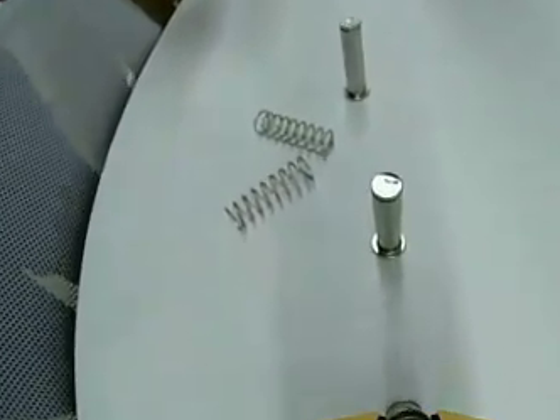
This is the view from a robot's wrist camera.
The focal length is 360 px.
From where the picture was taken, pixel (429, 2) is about 26.9 cm away.
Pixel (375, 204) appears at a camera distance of 13.2 cm.
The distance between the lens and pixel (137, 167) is 25.2 cm.
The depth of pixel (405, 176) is 18.6 cm.
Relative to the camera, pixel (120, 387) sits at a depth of 17.8 cm.
